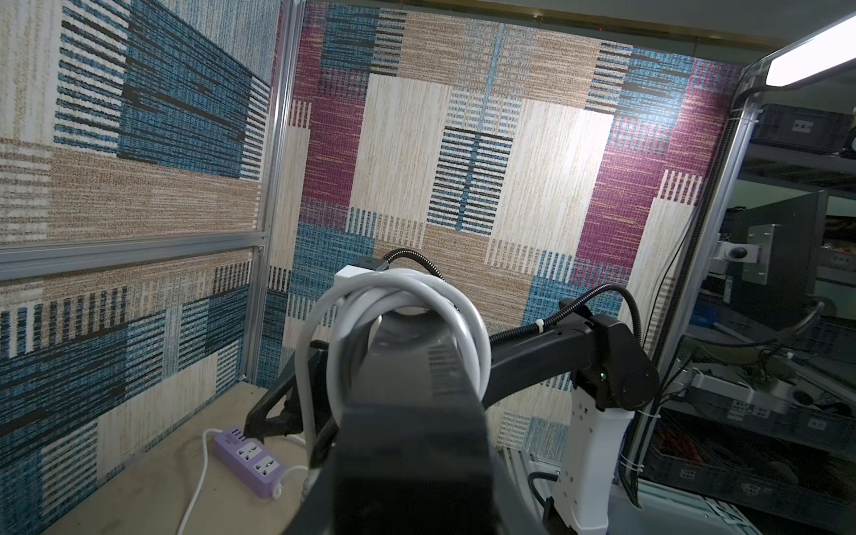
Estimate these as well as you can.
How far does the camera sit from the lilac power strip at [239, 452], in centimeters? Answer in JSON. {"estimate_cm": 57}
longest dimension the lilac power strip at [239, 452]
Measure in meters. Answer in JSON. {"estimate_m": 0.16}
